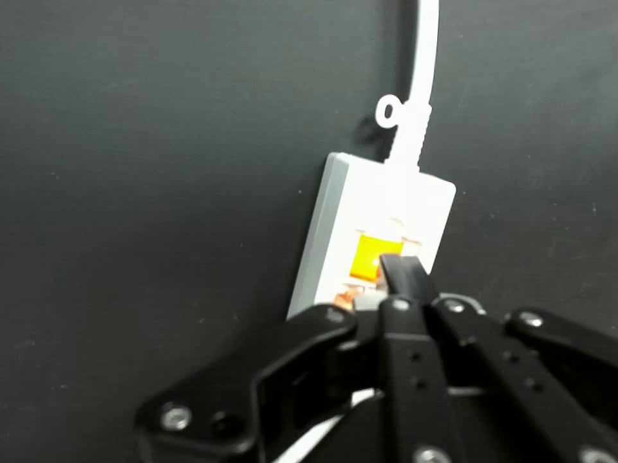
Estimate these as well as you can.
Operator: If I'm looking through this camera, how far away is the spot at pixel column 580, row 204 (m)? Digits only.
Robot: 0.262
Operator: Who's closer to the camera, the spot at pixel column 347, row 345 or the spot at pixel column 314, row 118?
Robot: spot at pixel column 347, row 345
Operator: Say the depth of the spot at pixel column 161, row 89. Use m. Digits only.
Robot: 0.201
